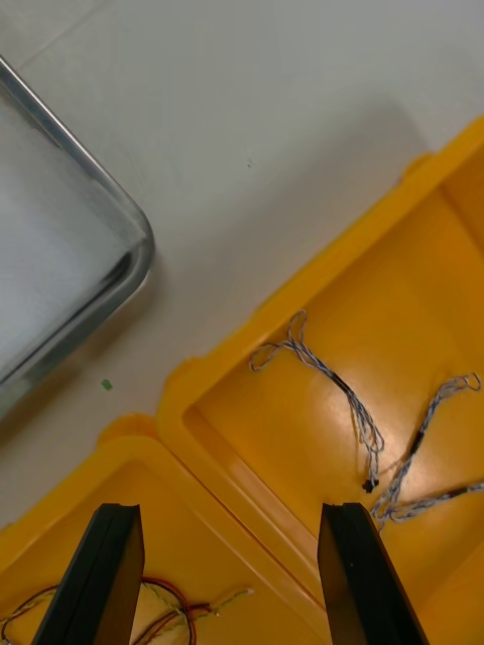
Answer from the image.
### Compute the depth of the spot at pixel 413,102 in camera coordinates.
31.5 cm

### Next, the distance between the spot at pixel 353,50 and the spot at pixel 303,348.
23.1 cm

### What's the straight distance from the spot at pixel 349,465 over to the spot at pixel 355,29?
34.3 cm

### What's the distance from my viewpoint to the spot at pixel 165,168?
28.0 cm

### What depth would a depth sensor at the camera report for the spot at pixel 349,465?
32.8 cm

### Estimate depth: the spot at pixel 183,321.
29.2 cm

### How far is the spot at pixel 165,168 located from the spot at pixel 183,321?
10.9 cm

### Need depth of the spot at pixel 303,348 from the camera.
30.9 cm

